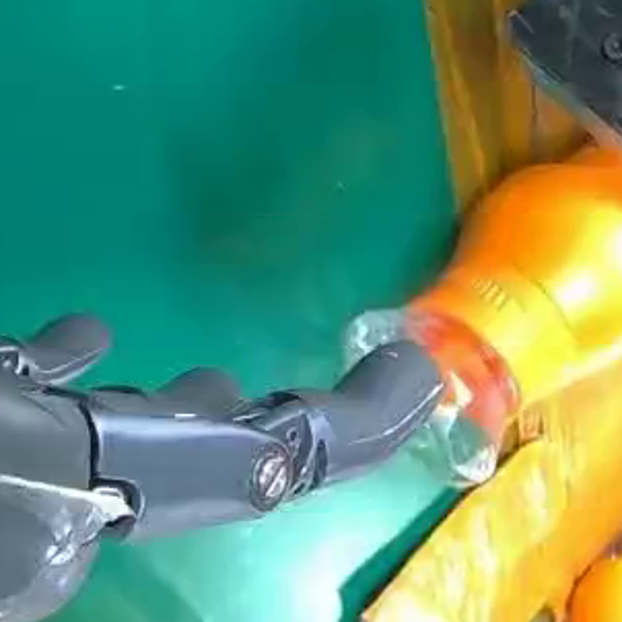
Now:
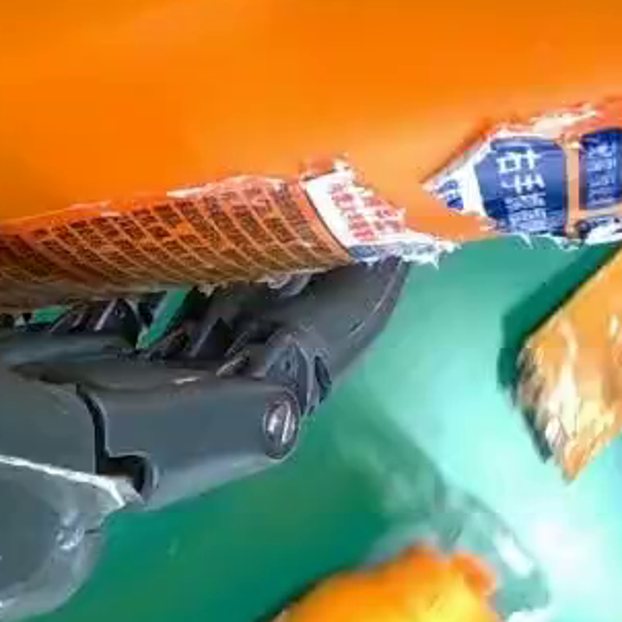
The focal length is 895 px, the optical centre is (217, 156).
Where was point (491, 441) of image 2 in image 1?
out of view
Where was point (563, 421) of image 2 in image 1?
out of view
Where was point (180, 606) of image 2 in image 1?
out of view
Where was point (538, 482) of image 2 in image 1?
out of view
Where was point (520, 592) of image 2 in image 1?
out of view
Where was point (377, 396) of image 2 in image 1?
out of view
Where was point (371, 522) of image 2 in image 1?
out of view
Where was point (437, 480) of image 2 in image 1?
out of view
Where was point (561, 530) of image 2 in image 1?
out of view
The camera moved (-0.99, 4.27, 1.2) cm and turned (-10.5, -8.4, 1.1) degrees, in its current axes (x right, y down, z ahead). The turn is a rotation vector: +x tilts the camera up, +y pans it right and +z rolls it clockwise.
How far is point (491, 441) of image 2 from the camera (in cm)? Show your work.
In image 1: out of view, so can't triangulate
Depth by eye ~ 42.0 cm
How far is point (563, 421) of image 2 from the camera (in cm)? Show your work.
In image 1: out of view, so can't triangulate
Depth by eye ~ 42.9 cm
